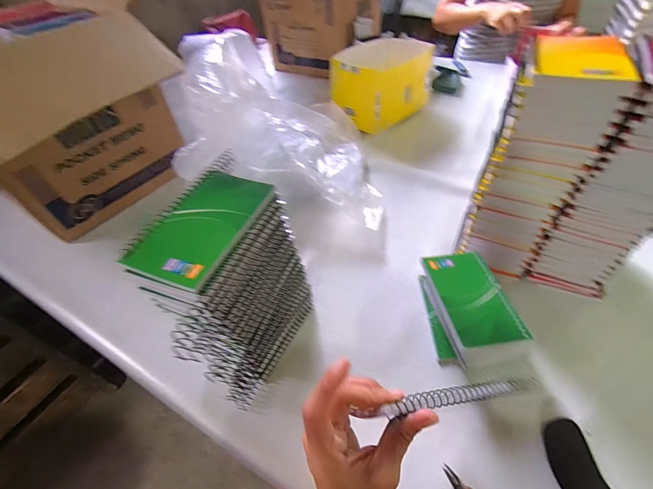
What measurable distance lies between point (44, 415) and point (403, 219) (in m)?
1.311

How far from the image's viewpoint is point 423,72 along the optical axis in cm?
74.0

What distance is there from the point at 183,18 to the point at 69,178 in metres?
1.121

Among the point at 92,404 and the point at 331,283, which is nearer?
the point at 331,283

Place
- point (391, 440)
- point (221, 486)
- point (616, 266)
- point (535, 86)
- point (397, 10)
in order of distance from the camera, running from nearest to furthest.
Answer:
point (391, 440)
point (535, 86)
point (616, 266)
point (221, 486)
point (397, 10)

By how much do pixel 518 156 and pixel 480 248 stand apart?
0.450 ft

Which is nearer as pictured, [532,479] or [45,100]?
[532,479]

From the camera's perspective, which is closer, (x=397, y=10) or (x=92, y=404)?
(x=92, y=404)

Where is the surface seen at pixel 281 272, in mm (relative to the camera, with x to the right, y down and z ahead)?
(-52, 33, 355)

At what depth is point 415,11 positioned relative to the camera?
71.78 inches

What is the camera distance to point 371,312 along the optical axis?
1.445ft

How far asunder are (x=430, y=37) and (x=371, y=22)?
4.626 feet

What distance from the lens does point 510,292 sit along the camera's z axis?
0.451 meters

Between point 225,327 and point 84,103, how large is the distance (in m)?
0.629

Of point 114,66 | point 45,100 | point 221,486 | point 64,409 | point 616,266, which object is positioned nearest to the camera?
point 616,266

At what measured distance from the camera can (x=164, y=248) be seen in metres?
0.270

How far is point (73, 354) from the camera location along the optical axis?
1257mm

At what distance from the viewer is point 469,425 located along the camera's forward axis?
337 millimetres

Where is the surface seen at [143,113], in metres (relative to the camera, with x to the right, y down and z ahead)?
(-0.340, -0.244, 0.570)

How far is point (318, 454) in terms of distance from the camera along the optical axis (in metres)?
0.200

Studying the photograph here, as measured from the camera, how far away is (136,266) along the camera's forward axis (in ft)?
0.846

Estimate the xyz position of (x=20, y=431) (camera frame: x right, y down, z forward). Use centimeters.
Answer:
(-96.5, 59.0, 97.2)

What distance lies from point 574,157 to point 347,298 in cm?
31.5
